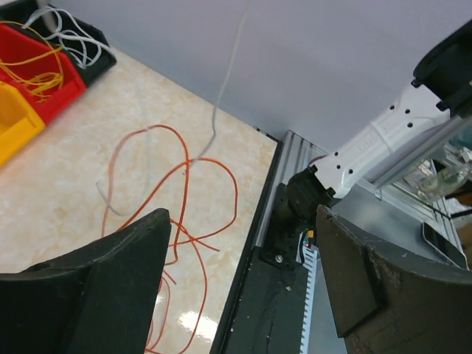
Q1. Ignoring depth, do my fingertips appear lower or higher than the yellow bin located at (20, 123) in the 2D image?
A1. lower

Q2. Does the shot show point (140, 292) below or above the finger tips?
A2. below

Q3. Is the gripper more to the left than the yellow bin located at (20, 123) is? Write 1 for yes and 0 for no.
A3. 0

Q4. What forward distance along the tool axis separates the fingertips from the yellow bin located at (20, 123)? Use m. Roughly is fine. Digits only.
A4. 0.25

